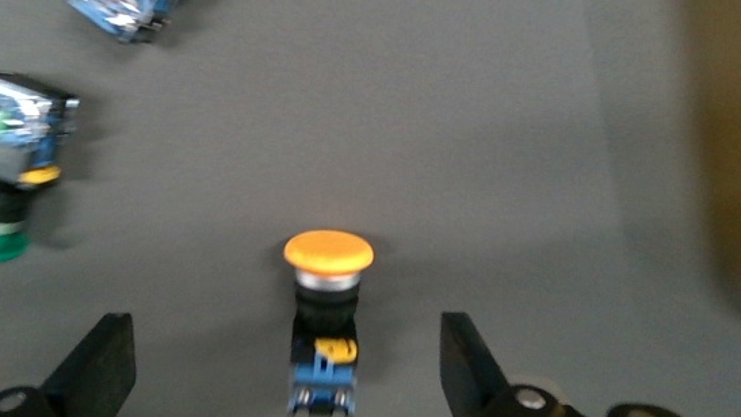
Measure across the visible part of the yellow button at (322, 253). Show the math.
True size ≈ 3.8 cm
Opposite edges: (285, 253), (373, 253)
Size in the image = 373 - 285 = 88 px
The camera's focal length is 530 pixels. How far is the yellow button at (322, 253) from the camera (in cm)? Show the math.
Distance from the camera = focal length × true size / size in the image = 530 × 3.8 / 88 = 22.9 cm
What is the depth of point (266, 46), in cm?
23.4
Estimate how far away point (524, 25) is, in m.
0.233
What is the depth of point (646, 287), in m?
0.255
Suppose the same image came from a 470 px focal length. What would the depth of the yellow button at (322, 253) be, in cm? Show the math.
Distance from the camera = focal length × true size / size in the image = 470 × 3.8 / 88 = 20.3 cm
